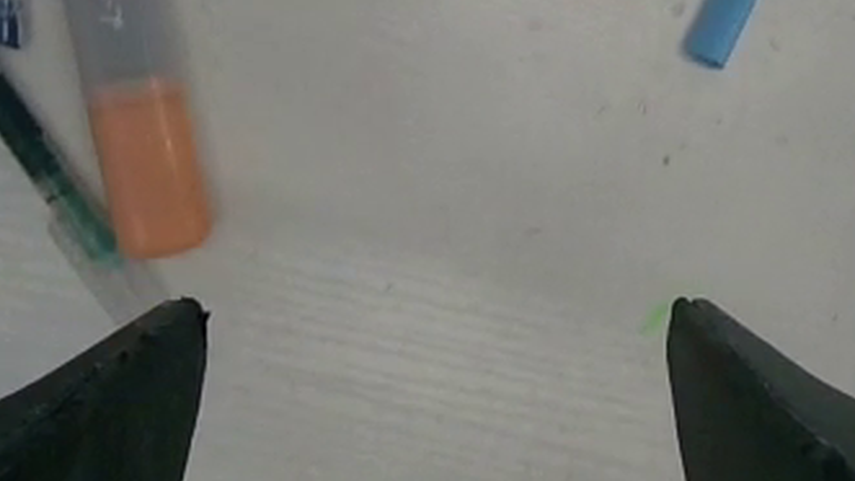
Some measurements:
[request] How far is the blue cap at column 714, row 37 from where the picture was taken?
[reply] I'd say 11.6 inches.
